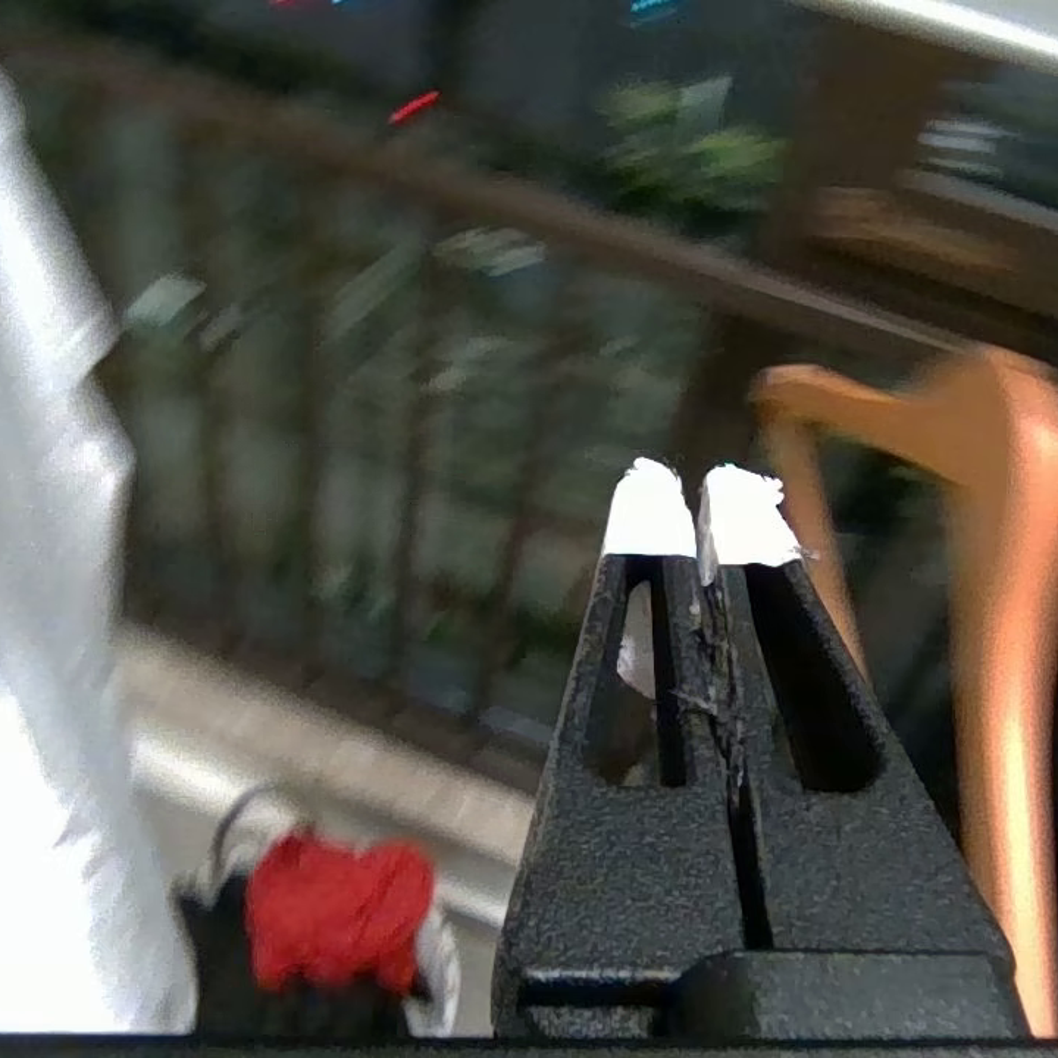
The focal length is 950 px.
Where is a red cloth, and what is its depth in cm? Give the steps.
Location: (335, 898)
Opposite edges: (245, 912), (425, 914)
Size in the image = sqrt((425 - 245)^2 + (914 - 912)^2) = 180 px
Actual size: about 19.9 cm
Depth = focal length * actual size / size in the image = 950 * 19.9 / 180 = 105.0 cm
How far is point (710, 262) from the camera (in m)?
0.764
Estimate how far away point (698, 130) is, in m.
0.770
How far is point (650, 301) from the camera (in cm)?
84.6
